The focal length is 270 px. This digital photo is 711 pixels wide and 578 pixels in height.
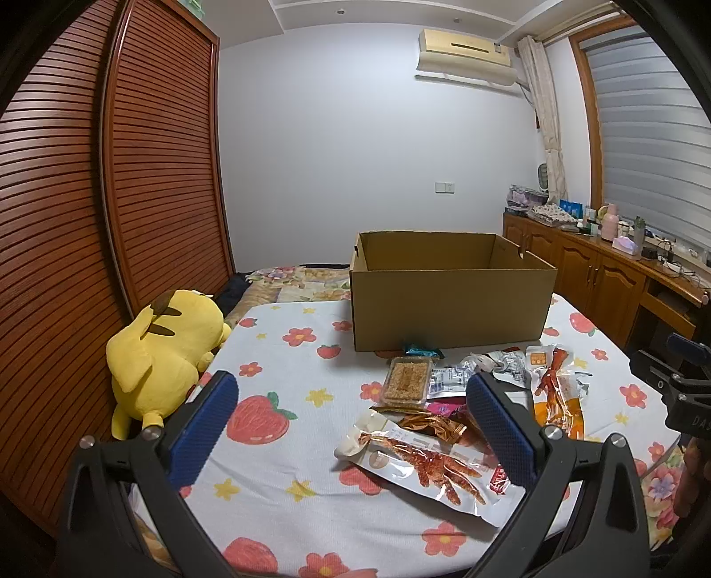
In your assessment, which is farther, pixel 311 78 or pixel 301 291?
pixel 311 78

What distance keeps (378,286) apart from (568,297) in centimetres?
170.1

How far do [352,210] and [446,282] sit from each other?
1916 millimetres

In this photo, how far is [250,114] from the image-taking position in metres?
1.753

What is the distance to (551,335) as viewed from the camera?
37.4cm

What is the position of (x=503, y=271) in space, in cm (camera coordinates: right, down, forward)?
(19.6, -3.1, 31.9)

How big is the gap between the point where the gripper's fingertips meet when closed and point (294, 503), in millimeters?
157

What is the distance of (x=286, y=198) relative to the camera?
2.066 m

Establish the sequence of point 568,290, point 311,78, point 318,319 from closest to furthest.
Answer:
point 318,319
point 568,290
point 311,78

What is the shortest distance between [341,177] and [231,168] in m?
0.929

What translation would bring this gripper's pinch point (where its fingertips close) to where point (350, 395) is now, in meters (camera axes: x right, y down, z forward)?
(-0.004, 0.083, 0.174)

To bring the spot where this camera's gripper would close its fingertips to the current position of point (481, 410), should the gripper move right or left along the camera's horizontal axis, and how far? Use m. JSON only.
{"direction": "right", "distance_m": 0.051}

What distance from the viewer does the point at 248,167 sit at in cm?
194.2

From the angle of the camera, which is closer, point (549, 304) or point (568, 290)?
point (549, 304)

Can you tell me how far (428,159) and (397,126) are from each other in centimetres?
36.1

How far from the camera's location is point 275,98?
1.709 m

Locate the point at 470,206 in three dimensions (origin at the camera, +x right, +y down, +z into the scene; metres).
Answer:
(0.999, -0.755, 2.104)

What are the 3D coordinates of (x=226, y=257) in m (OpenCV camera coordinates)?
(-0.623, -0.187, 1.235)

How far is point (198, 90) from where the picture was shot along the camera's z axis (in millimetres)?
789

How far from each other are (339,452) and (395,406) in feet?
0.260

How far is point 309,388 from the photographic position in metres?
0.318

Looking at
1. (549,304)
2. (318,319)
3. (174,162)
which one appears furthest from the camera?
(174,162)

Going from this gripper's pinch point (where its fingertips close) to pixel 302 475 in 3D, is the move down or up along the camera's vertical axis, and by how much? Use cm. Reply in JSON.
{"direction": "down", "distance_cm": 12.8}

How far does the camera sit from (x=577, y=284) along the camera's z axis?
126.3cm

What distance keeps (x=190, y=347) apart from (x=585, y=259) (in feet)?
6.222

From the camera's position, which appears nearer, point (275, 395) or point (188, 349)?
point (275, 395)

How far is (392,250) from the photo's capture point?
0.551m
